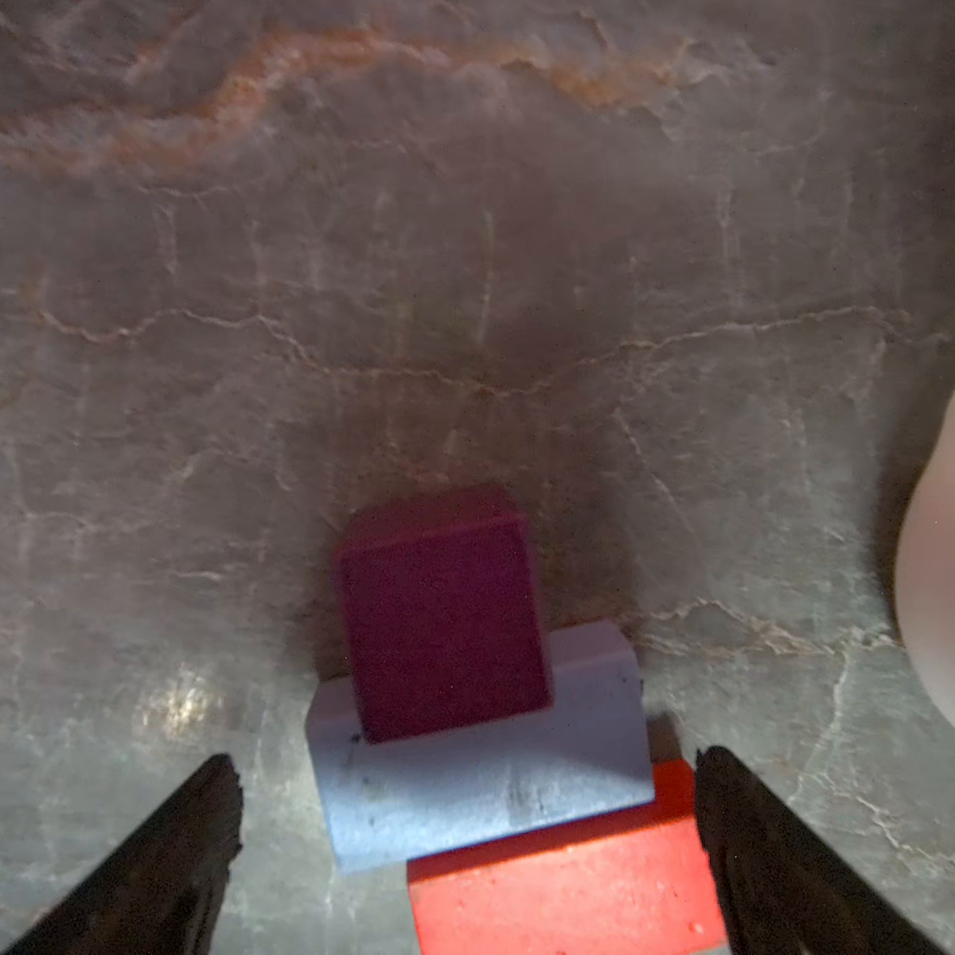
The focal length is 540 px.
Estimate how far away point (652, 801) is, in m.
0.105
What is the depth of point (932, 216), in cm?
10.4
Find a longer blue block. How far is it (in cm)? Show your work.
Location: (445, 790)
Edges: (317, 782), (642, 709)
Apparent size = √((642 − 317)² + (782 − 709)²) = 333 px
Actual size ≈ 5.9 cm
Distance from the camera = focal length × actual size / apparent size = 540 × 5.9 / 333 = 9.6 cm
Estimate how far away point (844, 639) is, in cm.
11.5
